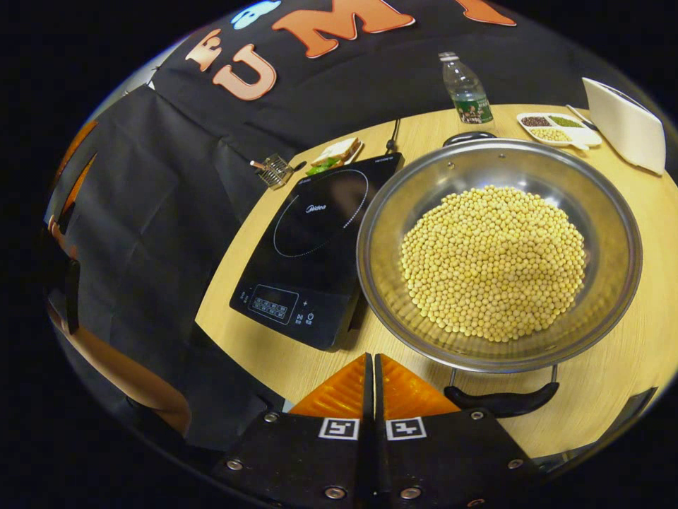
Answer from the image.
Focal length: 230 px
Point (207, 128) is how far from the camera? (in cm)
Answer: 72.0 cm
Please report the distance between the lens and the sandwich plate near (336, 152). (in cm)
Answer: 51.2 cm
I need to know if the black induction cooktop near (317, 240) is closer than 25 cm to the camera. (Y/N)
Answer: N
Depth reading at point (492, 382)? (in cm)
Answer: 13.9 cm
Camera distance of the wide steel pot near (393, 212)? (in cm)
Answer: 25.4 cm
Which is farther out, point (457, 119) or point (295, 337)?
Answer: point (457, 119)
Less than 50 cm from the camera: is that where point (285, 367) is? (Y/N)
Answer: Y
